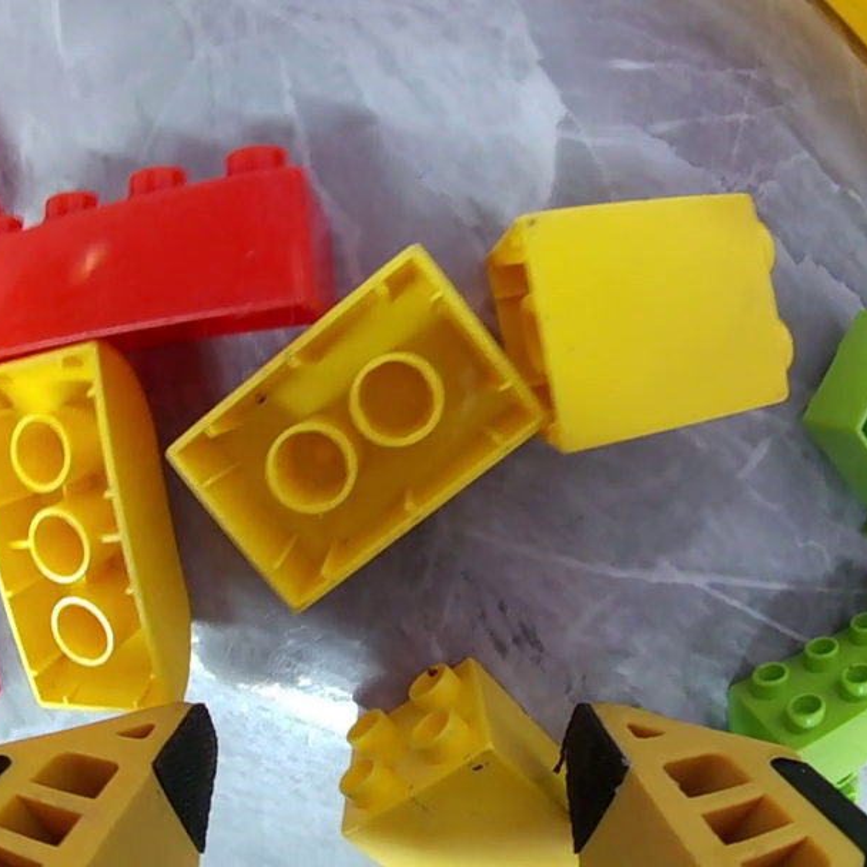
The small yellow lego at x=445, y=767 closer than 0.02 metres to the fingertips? yes
